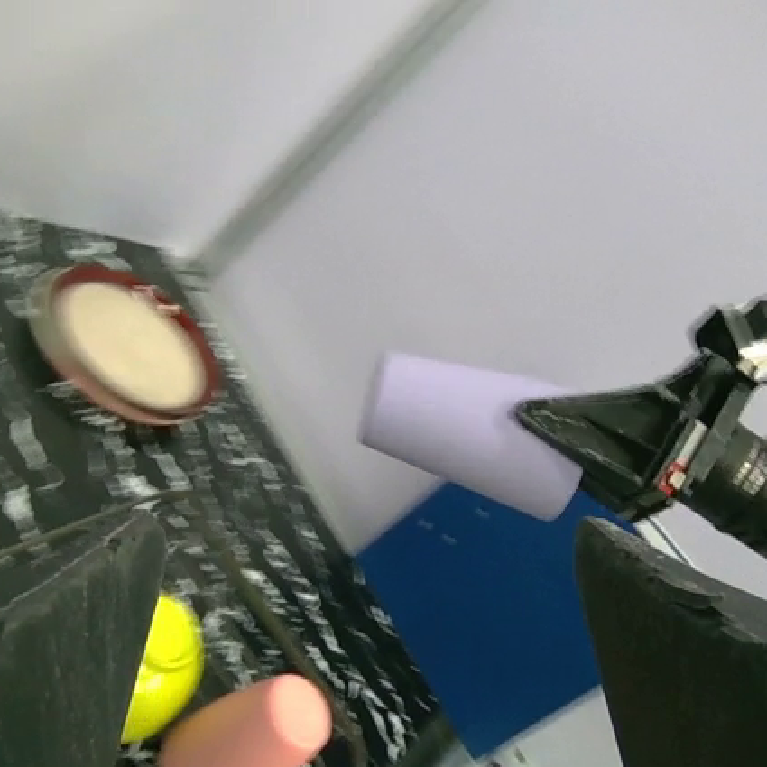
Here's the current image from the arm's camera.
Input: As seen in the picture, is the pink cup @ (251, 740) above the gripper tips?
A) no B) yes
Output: A
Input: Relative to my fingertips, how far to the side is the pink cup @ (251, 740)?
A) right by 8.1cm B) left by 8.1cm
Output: B
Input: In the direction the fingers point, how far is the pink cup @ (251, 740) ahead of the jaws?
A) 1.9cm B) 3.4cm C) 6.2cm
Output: C
